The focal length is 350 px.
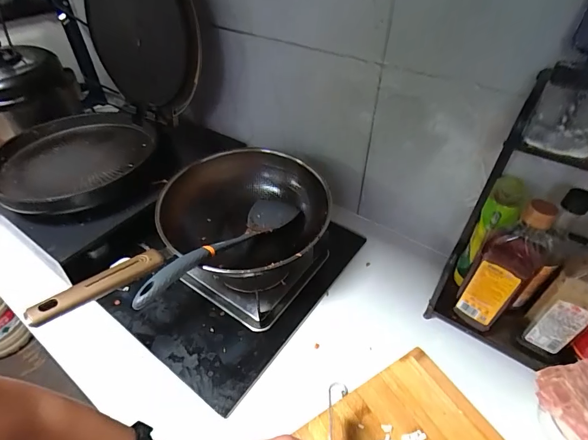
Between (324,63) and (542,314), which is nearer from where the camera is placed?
(542,314)

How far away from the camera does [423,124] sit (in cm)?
61.7

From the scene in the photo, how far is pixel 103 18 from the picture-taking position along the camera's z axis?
31.73 inches

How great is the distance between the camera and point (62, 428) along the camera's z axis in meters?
0.299

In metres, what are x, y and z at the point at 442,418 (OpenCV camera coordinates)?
(0.206, 0.277, 0.481)

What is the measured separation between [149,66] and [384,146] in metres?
0.583

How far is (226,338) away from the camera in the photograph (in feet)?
1.939

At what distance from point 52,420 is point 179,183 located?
1.511ft

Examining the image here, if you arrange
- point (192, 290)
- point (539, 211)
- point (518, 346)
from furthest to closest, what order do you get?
point (192, 290), point (518, 346), point (539, 211)

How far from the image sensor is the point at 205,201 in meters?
0.697

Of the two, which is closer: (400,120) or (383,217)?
(400,120)

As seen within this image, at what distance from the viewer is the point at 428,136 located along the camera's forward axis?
62.2 centimetres

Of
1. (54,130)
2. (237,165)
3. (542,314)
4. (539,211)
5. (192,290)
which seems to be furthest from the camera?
(54,130)

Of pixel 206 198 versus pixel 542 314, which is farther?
pixel 206 198

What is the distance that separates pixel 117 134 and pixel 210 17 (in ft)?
1.190

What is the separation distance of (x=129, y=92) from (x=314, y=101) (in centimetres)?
47.7

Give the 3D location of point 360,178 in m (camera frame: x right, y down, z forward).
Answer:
(0.144, -0.091, 0.750)

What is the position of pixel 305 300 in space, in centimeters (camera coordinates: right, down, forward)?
(2.1, 15.1, 64.6)

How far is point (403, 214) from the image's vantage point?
723mm

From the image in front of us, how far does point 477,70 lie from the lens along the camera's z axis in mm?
521

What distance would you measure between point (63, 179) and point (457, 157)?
755 mm

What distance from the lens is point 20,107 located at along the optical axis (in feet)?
2.623

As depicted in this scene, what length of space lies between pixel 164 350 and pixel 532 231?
0.574 meters
